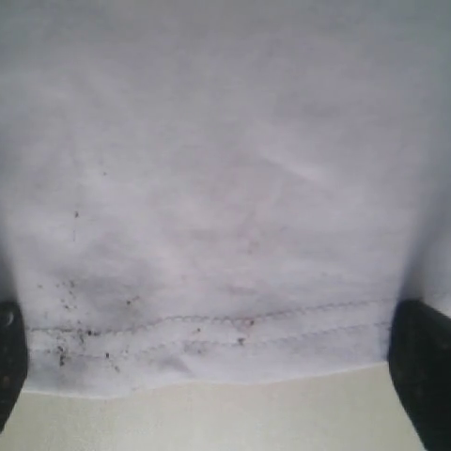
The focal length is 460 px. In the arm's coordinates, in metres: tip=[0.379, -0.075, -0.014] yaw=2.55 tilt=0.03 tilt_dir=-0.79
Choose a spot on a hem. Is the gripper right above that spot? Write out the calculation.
Hem: at (209, 339)
Spot straight below the gripper: (212, 337)
Error right in the picture ≈ -0.001 m
Error up in the picture ≈ 0.000 m
Picture right, in the arm's axes = (cos(yaw), sin(yaw)) = (cos(2.55), sin(2.55)) = (-0.830, 0.558)
Picture up, in the arm's axes = (-sin(yaw), cos(yaw)) = (-0.558, -0.830)
Move = error right × picture right + error up × picture up = -0.001 × (-0.830, 0.558) + 0.000 × (-0.558, -0.830) = (0.001, -0.001) m
Target = tip + move = (0.379, -0.075) + (0.001, -0.001) = (0.380, -0.076) m
Length of the move = √(0.001² + (-0.001)²) = 0.001 m
Lined up (within 0.02 m)? 0.001 < 0.02, so yes
